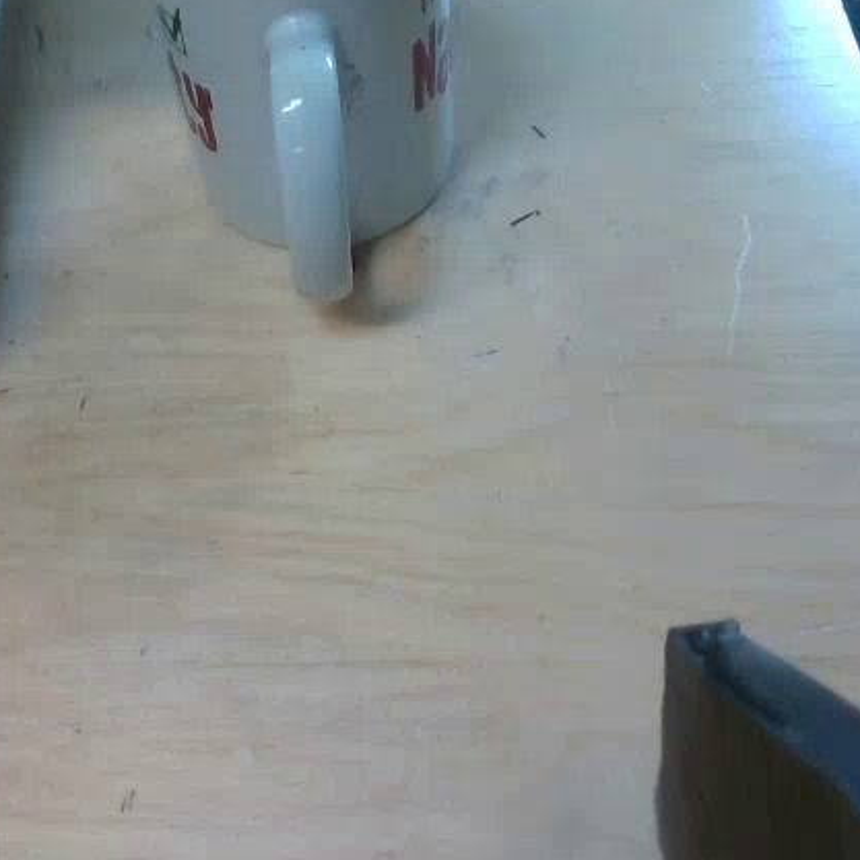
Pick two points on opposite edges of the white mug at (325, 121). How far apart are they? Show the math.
True span ≈ 7.6 cm
Endpoints: (186, 121), (452, 121)
Span in the image = 452 − 186 = 266 px
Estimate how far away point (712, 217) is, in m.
0.36
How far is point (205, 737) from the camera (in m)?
0.30
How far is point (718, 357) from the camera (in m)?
0.34
